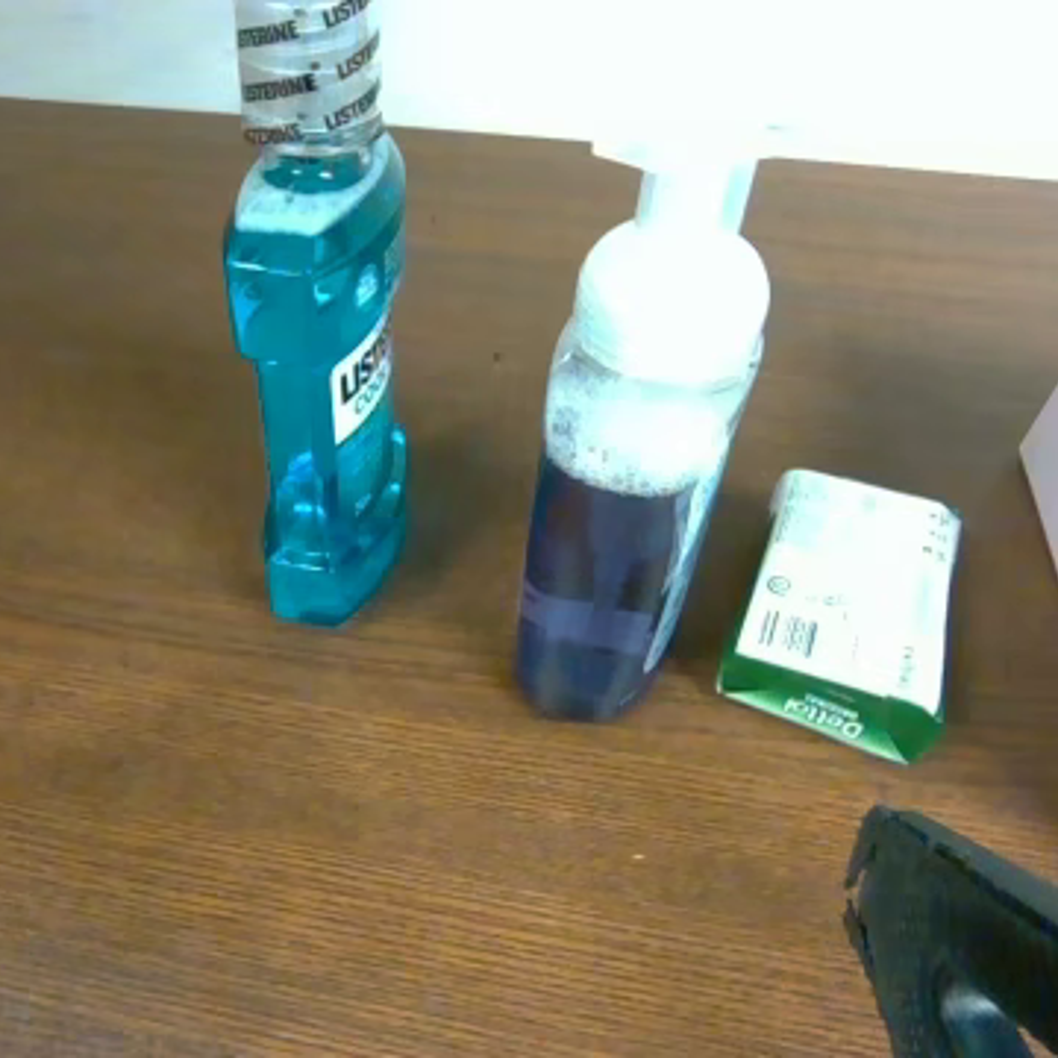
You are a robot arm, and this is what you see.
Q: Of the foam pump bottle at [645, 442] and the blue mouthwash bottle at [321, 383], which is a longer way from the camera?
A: blue mouthwash bottle
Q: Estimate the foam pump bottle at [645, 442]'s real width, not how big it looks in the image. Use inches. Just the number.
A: 1.7
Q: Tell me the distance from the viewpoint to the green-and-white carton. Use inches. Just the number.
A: 10.6
